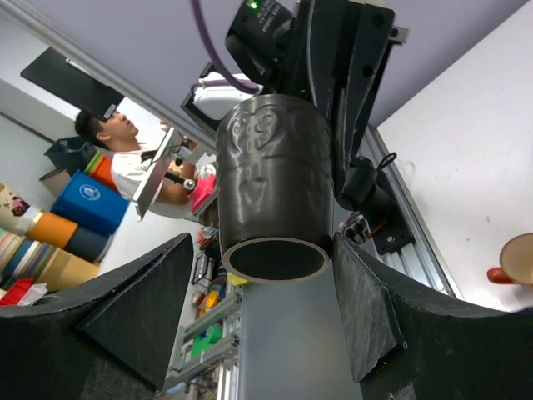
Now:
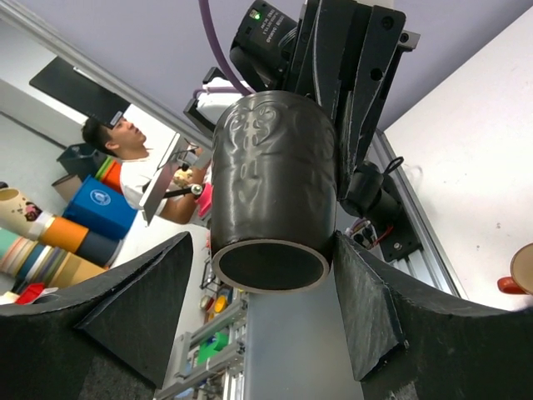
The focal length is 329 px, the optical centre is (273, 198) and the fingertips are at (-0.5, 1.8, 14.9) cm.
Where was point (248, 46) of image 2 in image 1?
[244, 34]
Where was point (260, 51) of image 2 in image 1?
[256, 40]
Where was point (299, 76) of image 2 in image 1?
[294, 72]
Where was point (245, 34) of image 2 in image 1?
[241, 22]
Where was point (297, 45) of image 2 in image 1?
[291, 43]
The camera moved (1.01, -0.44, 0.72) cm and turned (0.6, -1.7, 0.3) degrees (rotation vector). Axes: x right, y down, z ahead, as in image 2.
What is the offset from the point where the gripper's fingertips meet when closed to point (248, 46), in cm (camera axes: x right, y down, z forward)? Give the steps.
In image 1: (244, 34)
Lens distortion: small
Corrected for the turn = (244, 34) rotated by (-0.6, 1.7, -0.3) degrees = (253, 39)
Parallax in y = 39 - 46 = -7 px, too small to triangulate
Estimated depth: about 28.1 cm
Right of the camera = (x - centre x) * depth / focal length = (248 - 273) * 28.1 / 329 = -2.1 cm
Down from the camera = (y - centre y) * depth / focal length = (46 - 198) * 28.1 / 329 = -13.0 cm
Offset = (right, down, depth) - fingertips = (-2.1, -13.0, 28.1) - (-0.5, 1.8, 14.9) = (-1.6, -14.8, 13.2) cm
Between the fingers? no
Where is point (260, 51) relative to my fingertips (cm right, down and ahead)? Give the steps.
In image 1: (256, 40)
Lens distortion: small
Corrected for the turn = (256, 40) rotated by (-0.6, 1.7, -0.3) degrees = (265, 44)
Parallax in y = 44 - 51 = -7 px, too small to triangulate
Estimated depth: about 28.0 cm
Right of the camera = (x - centre x) * depth / focal length = (260 - 273) * 28.0 / 329 = -1.1 cm
Down from the camera = (y - centre y) * depth / focal length = (51 - 198) * 28.0 / 329 = -12.5 cm
Offset = (right, down, depth) - fingertips = (-1.1, -12.5, 28.0) - (-0.5, 1.8, 14.9) = (-0.6, -14.3, 13.1) cm
Between the fingers? no
